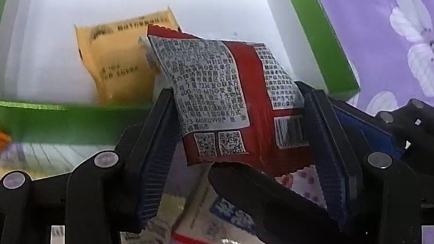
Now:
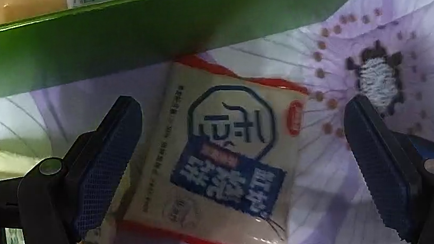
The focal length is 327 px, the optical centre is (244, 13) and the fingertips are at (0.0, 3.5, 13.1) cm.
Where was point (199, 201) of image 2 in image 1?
[226, 225]
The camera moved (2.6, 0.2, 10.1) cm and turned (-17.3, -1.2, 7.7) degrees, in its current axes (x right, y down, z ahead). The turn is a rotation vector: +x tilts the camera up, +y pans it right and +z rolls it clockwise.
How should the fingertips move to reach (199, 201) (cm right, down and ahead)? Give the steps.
Match in image 1: (226, 225)
Lens distortion: too large to triangulate
Depth ≈ 12.1 cm
Right of the camera ≈ -1.9 cm
Down from the camera ≈ 8.0 cm
From the fingertips = (right, down, depth) − fingertips = (-1.9, 8.0, 12.1) − (0.0, 3.5, 13.1) = (-1.9, 4.5, -1.0) cm
Between the fingers? no
